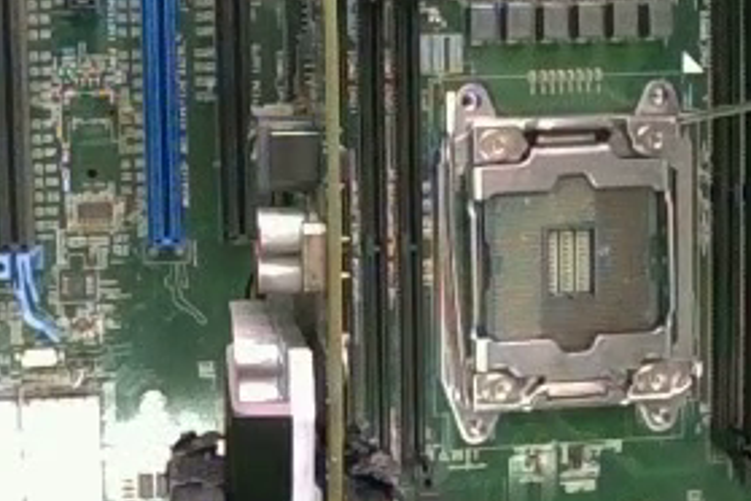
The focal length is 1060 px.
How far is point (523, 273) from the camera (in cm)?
30.3
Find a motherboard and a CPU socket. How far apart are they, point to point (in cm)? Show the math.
Motherboard: pixel (71, 179), depth ≈ 29.3 cm
CPU socket: pixel (566, 259), depth ≈ 30.4 cm
Gap in the image plane ≈ 14.2 cm
Depth gap = 30.4 − 29.3 = 1.1 cm
Straight-line distance = √(gap in the image plane² + depth gap²) = √(14.2² + 1.1²) = 14.2 cm
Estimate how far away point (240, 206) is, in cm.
29.6
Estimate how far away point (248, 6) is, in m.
0.293
